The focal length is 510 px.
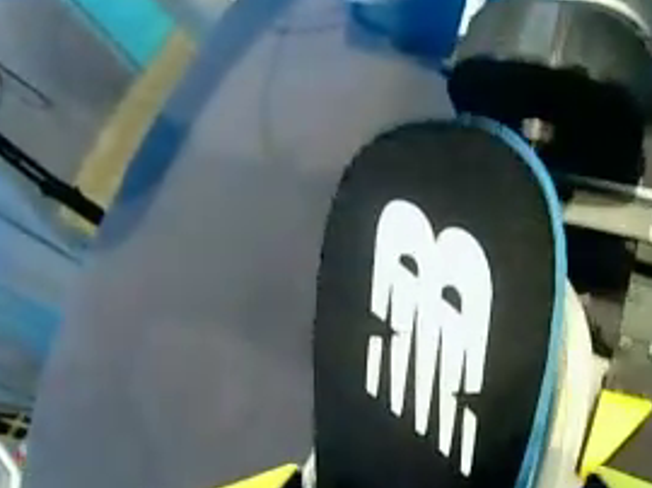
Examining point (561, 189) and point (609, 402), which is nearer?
point (609, 402)

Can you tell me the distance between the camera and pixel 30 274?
0.665 m

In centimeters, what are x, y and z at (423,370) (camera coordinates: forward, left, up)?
(11.7, -2.3, -3.0)

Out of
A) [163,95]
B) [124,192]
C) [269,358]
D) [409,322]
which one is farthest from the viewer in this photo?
[163,95]

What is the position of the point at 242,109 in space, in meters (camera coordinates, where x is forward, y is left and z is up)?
(0.411, 0.072, 0.110)

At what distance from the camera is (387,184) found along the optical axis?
12.4 cm

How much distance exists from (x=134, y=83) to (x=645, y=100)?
8.372 ft

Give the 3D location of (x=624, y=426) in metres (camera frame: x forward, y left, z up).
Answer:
(0.150, -0.104, -0.065)

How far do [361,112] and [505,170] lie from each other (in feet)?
0.823

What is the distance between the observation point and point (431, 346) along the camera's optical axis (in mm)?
116

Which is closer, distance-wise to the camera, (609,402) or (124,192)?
(609,402)

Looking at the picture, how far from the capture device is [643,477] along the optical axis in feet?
0.558

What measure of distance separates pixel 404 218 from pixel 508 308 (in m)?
0.033

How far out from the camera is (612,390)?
155 mm

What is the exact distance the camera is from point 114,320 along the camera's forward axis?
376 millimetres

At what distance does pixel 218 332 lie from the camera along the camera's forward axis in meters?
0.317

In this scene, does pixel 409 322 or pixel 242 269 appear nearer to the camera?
pixel 409 322

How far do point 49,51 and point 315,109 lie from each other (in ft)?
7.028

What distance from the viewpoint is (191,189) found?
0.395 metres

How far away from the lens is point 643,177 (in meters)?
0.230

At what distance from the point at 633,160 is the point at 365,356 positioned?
118 mm

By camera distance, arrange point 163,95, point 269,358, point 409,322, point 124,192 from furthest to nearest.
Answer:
point 163,95 > point 124,192 > point 269,358 > point 409,322

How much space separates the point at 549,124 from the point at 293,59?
0.307m
